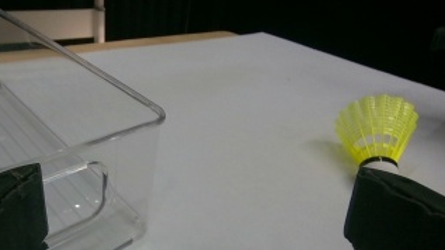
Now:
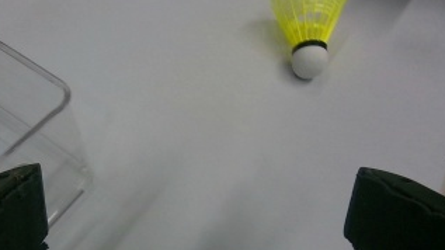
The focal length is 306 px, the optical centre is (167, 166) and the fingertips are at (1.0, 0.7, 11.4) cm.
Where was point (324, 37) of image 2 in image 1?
[395, 156]
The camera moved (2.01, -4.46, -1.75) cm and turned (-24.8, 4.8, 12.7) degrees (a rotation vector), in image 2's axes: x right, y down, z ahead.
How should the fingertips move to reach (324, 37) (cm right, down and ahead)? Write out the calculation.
In image 1: (395, 156)
Lens distortion: small
Without the rotation = (395, 156) rotated by (24.8, -4.8, -12.7) degrees = (364, -37)
Parallax in y = -37 − 37 = -74 px
Pixels from centre = -37 − 166 = -203 px
Depth = (focal length × move down − pixels from centre × move ahead) ÷ parallax = (306 × (-4.46) − (-203) × (-1.75)) ÷ (-74) = (-1364.76 − 355.25) ÷ (-74) = -1720.01 ÷ (-74) = 23.2 cm
Right of the camera ≈ 12.1 cm
Down from the camera ≈ -9.9 cm
Offset = (right, down, depth) − fingertips = (12.1, -9.9, 23.2) − (1.0, 0.7, 11.4) = (11.1, -10.6, 11.8) cm
Between the fingers? no
